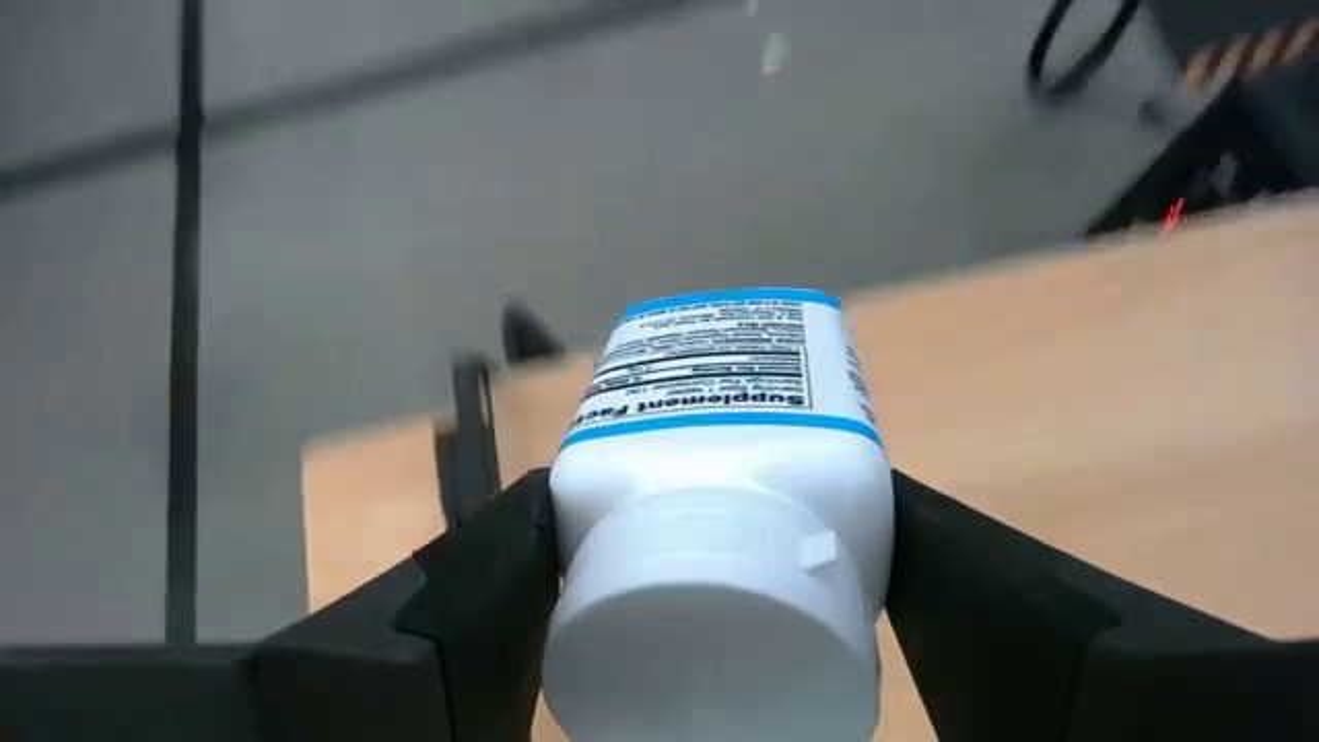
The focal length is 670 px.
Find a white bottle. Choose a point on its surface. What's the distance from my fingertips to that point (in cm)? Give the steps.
Where the fingertips would meet: pixel (726, 494), depth ≈ 11.0 cm
White bottle: pixel (722, 495), depth ≈ 7.7 cm
Forward = object depth - fingertip depth = 7.7 - 11.0 = -3.3 cm
Right of the fingertips ≈ -0.3 cm
Down from the fingertips ≈ -0.5 cm
Distance = sqrt(forward^2 + right^2 + down^2) = sqrt((-3.3)^2 + (-0.3)^2 + (-0.5)^2) = 3.4 cm
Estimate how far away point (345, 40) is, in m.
1.579
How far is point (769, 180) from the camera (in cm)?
130.0
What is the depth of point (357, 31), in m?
1.578
